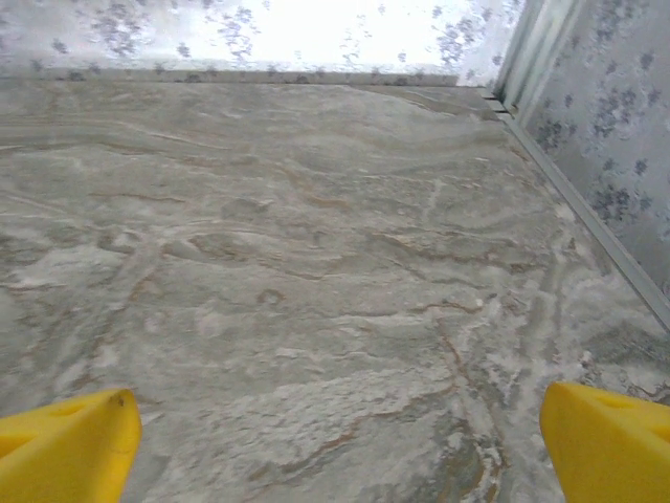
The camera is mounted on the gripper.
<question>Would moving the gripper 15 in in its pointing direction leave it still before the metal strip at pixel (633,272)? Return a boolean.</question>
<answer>False</answer>
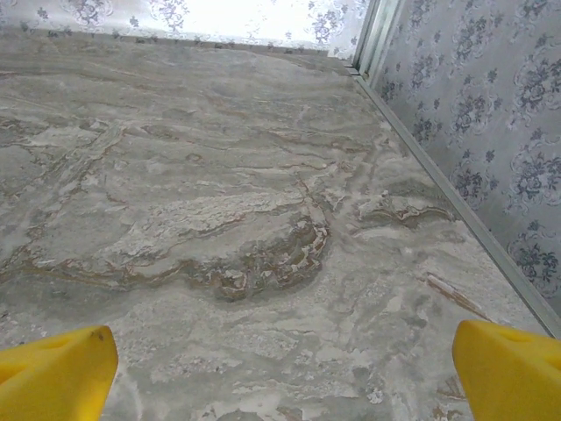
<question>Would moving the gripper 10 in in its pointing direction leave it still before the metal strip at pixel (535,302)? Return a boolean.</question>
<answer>False</answer>
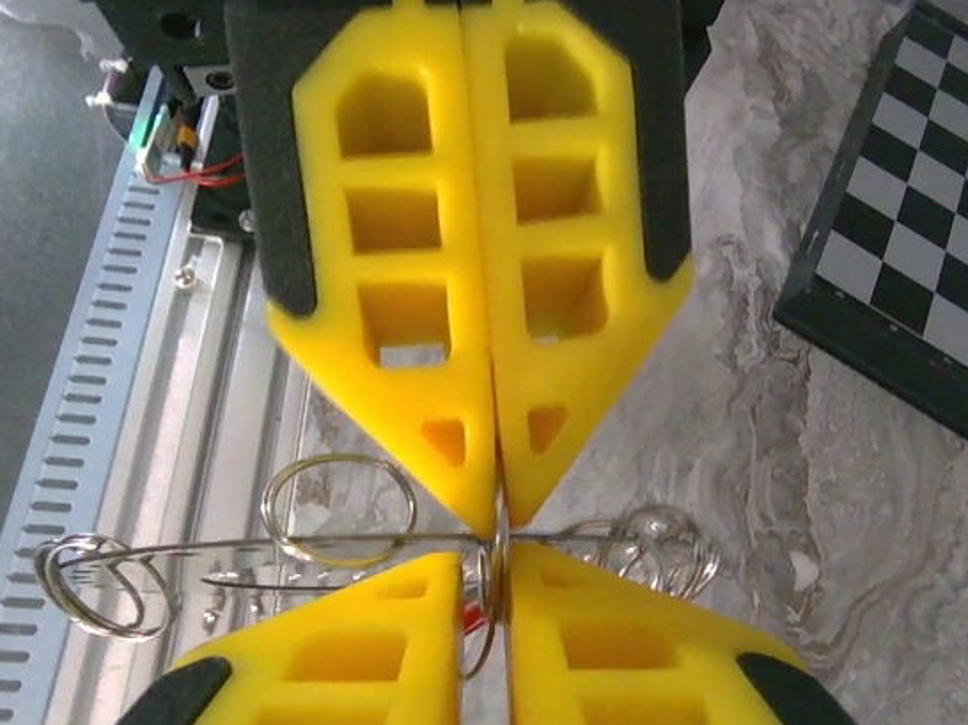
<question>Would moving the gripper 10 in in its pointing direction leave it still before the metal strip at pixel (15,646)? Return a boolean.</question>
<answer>False</answer>
